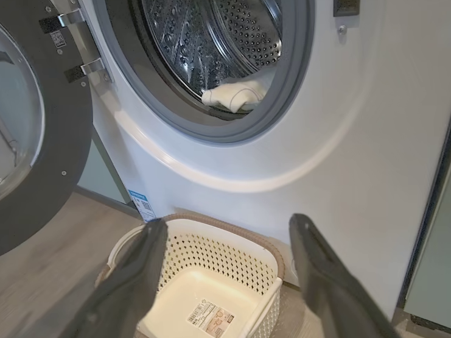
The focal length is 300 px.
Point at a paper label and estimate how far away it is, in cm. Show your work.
Position in the image: (209, 317)
Edges: (195, 309), (227, 328)
Span in pixels = √((227 − 195)² + (328 − 309)²) = 37 px
Real span ≈ 7.1 cm
Depth = focal length × real span / span in pixels = 300 × 7.1 / 37 = 57.6 cm
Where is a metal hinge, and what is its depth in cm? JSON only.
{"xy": [52, 24], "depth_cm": 39.9}
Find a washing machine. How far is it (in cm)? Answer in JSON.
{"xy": [3, 58], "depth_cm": 37.5}
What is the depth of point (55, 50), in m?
0.41
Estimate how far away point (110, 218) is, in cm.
85.9
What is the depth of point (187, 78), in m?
0.51
